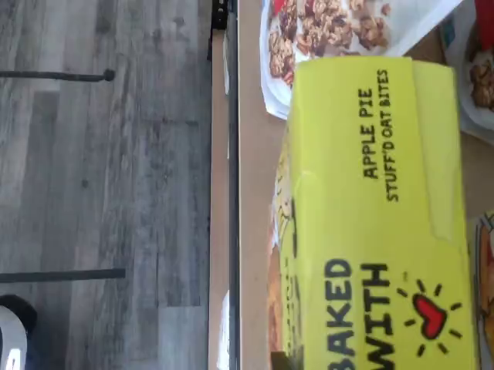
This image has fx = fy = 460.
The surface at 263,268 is 0.0 in above the table.
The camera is 10.5 in above the table.
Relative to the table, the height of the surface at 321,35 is 3.3 in.
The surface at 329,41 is 3.4 in above the table.
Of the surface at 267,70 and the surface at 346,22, the surface at 267,70 is lower.
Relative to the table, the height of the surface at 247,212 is 0.0 in.
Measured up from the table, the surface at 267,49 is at 1.2 in.
